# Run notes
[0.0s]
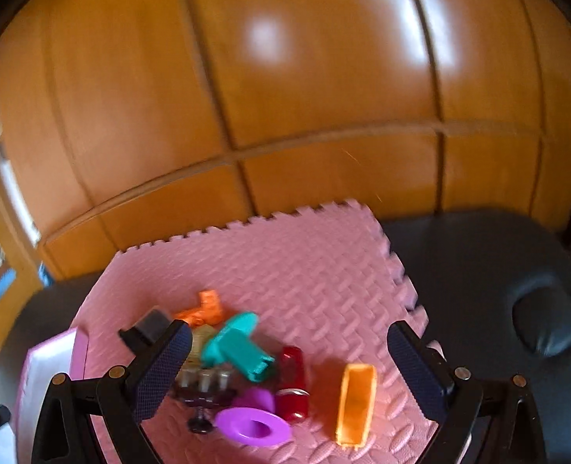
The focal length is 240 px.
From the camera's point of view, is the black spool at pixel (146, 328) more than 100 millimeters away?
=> yes
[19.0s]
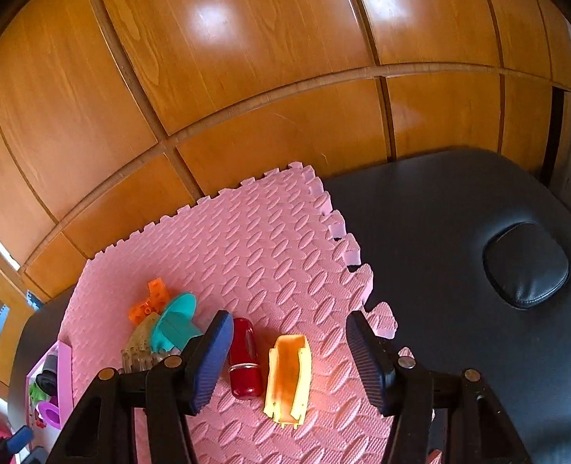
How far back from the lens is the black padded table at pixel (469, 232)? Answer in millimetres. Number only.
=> 235
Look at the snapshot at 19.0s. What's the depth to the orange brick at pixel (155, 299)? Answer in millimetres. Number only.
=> 251
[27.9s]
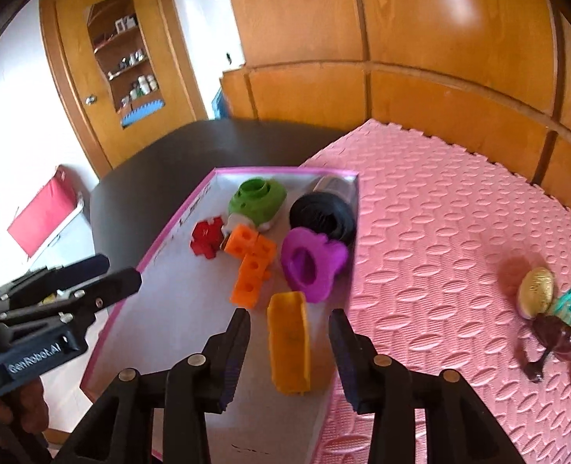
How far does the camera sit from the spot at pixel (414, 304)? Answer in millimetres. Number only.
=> 170
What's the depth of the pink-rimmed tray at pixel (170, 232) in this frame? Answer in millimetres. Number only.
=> 241
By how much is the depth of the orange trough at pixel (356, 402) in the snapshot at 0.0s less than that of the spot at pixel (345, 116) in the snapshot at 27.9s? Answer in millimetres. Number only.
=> 361
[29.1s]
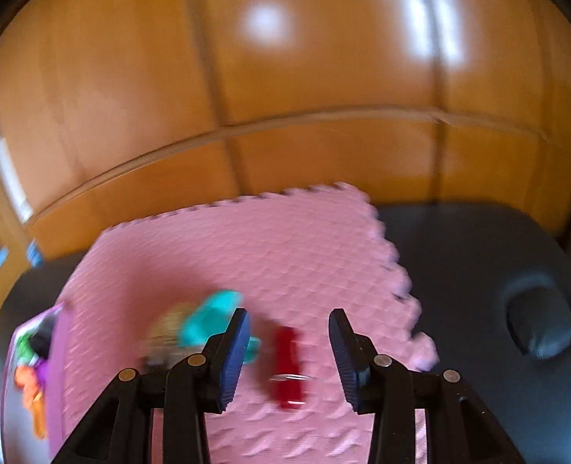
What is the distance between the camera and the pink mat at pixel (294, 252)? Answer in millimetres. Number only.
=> 305
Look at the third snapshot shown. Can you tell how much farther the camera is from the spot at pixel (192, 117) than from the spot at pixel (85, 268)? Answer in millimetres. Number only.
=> 1606
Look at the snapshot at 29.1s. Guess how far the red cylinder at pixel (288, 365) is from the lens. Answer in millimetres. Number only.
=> 164
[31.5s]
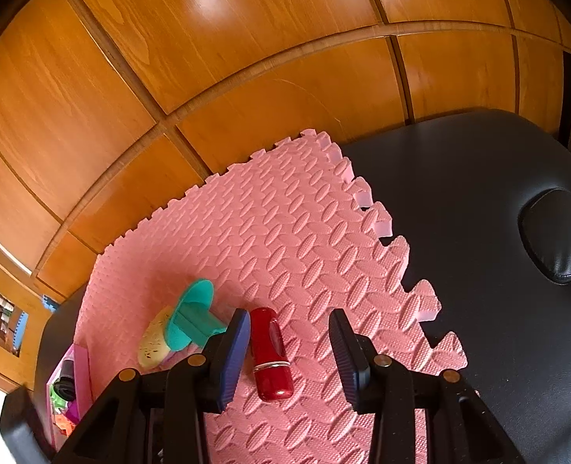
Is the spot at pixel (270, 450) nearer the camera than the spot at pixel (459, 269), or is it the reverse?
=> spot at pixel (270, 450)
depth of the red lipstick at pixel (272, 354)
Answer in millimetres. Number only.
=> 147
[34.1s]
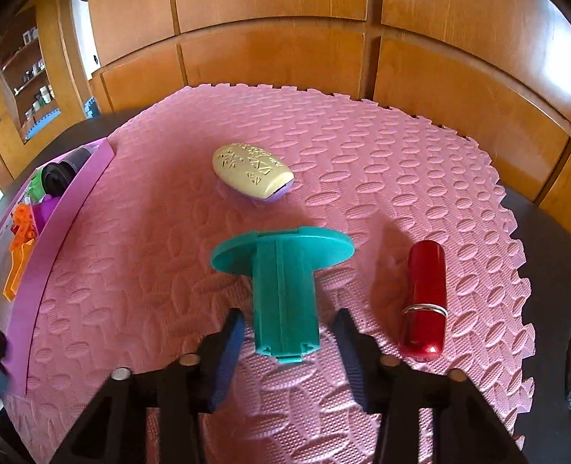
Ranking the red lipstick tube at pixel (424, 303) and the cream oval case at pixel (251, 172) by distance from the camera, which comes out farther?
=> cream oval case
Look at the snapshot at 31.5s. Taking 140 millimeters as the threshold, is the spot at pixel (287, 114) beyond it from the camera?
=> yes
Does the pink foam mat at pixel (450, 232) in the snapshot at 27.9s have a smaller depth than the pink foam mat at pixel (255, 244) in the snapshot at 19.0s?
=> yes
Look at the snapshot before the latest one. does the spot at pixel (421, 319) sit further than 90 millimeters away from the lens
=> yes
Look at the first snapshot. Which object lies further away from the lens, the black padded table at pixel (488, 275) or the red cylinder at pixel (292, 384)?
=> black padded table
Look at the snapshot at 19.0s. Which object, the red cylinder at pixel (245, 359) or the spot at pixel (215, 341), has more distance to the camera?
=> red cylinder at pixel (245, 359)
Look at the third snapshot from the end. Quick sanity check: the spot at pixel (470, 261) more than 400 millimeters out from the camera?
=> no
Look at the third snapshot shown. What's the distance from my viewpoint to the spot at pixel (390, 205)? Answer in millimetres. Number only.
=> 256
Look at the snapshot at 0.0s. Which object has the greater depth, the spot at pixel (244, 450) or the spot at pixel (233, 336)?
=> spot at pixel (233, 336)
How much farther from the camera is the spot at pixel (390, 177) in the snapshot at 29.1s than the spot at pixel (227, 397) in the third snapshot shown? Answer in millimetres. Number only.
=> 354
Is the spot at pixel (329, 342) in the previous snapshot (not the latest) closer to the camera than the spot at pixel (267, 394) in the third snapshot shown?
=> no
